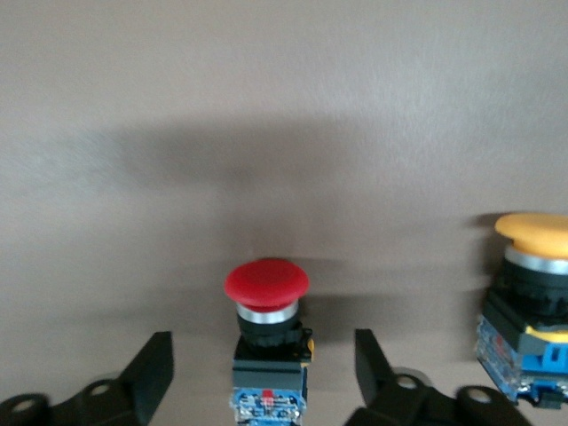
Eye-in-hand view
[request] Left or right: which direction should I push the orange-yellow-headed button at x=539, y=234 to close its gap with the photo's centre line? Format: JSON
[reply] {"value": "left"}
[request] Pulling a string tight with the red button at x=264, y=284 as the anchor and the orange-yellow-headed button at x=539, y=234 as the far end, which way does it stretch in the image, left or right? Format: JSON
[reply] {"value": "right"}
